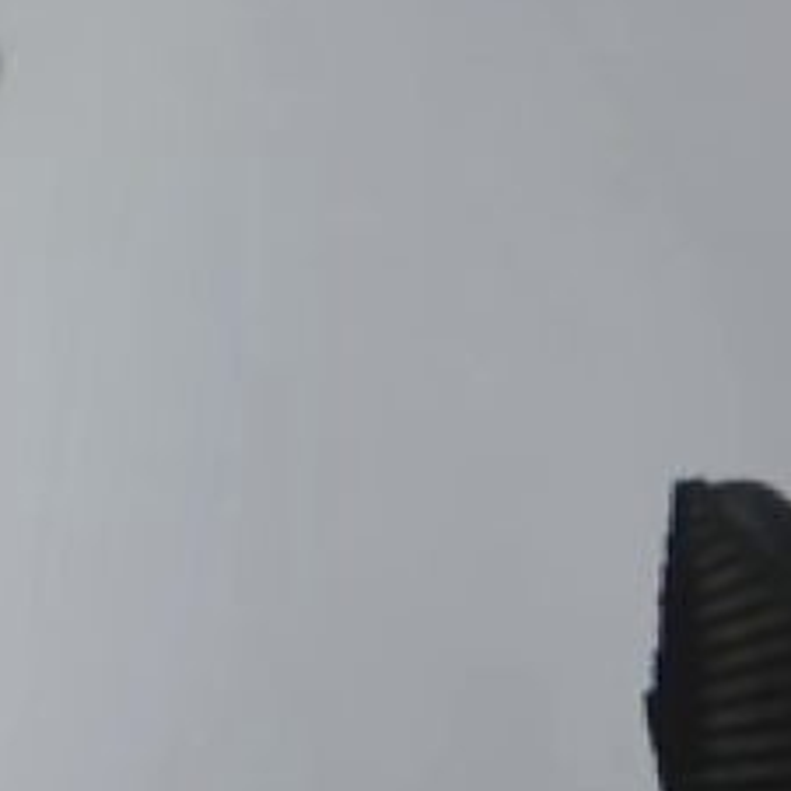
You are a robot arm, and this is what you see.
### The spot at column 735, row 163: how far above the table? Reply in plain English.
Relative to the table, the height of the spot at column 735, row 163 is 0.0 centimeters.

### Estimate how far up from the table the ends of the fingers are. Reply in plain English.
To bring its tips level with the table, the hand must descend 25.6 centimeters.

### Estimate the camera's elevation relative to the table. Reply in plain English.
The camera is 36.8 centimeters above the table.

